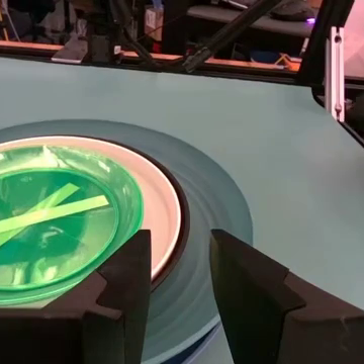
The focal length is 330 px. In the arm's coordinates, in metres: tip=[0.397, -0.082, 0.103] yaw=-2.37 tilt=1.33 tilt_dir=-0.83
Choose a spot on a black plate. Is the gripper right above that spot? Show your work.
Black plate: pixel (183, 228)
Spot straight below the gripper: (154, 356)
Error right in the picture ≈ 0.021 m
Error up in the picture ≈ 0.086 m
Picture right, in the arm's axes = (cos(yaw), sin(yaw)) = (cos(-2.37), sin(-2.37)) = (-0.717, -0.697)
Picture up, in the arm's axes = (-sin(yaw), cos(yaw)) = (0.697, -0.717)
Move = error right × picture right + error up × picture up = 0.021 × (-0.717, -0.697) + 0.086 × (0.697, -0.717) = (0.045, -0.076) m
Goal = tip + move = (0.397, -0.082) + (0.045, -0.076) = (0.442, -0.158) m
Distance to move = √(0.045² + (-0.076)²) = 0.088 m
Lined up (within 0.02 m)? 0.088 ≥ 0.02, so no
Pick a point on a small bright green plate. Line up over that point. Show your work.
Small bright green plate: pixel (38, 222)
Spot straight below the gripper: (154, 356)
Error right in the picture ≈ -0.081 m
Error up in the picture ≈ 0.098 m
Picture right, in the arm's axes = (cos(yaw), sin(yaw)) = (cos(-2.37), sin(-2.37)) = (-0.717, -0.697)
Picture up, in the arm's axes = (-sin(yaw), cos(yaw)) = (0.697, -0.717)
Move = error right × picture right + error up × picture up = -0.081 × (-0.717, -0.697) + 0.098 × (0.697, -0.717) = (0.126, -0.014) m
Goal = tip + move = (0.397, -0.082) + (0.126, -0.014) = (0.523, -0.096) m
Distance to move = √(0.126² + (-0.014)²) = 0.127 m
Already lined up (within 0.02 m)? 0.127 ≥ 0.02, so no
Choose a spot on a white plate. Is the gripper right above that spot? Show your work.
White plate: pixel (161, 206)
Spot straight below the gripper: (154, 356)
Error right in the picture ≈ 0.006 m
Error up in the picture ≈ 0.113 m
Picture right, in the arm's axes = (cos(yaw), sin(yaw)) = (cos(-2.37), sin(-2.37)) = (-0.717, -0.697)
Picture up, in the arm's axes = (-sin(yaw), cos(yaw)) = (0.697, -0.717)
Move = error right × picture right + error up × picture up = 0.006 × (-0.717, -0.697) + 0.113 × (0.697, -0.717) = (0.074, -0.085) m
Goal = tip + move = (0.397, -0.082) + (0.074, -0.085) = (0.471, -0.167) m
Distance to move = √(0.074² + (-0.085)²) = 0.113 m
Lined up (within 0.02 m)? 0.113 ≥ 0.02, so no
